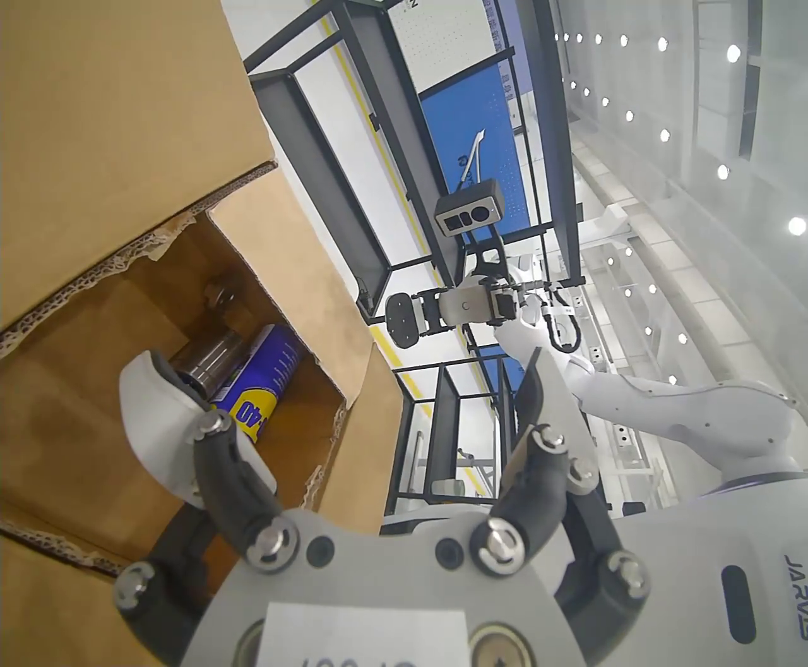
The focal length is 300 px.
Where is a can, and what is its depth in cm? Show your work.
Position in the image: (250, 395)
Opposite edges: (241, 364), (282, 394)
Size in pixels = √((282 − 241)² + (394 − 364)²) = 51 px
Real size ≈ 5.5 cm
Distance = focal length × real size ÷ size in pixels = 300 × 5.5 ÷ 51 = 32.4 cm
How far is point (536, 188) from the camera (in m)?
2.64
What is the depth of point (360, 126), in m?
2.37
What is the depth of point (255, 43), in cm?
139.9
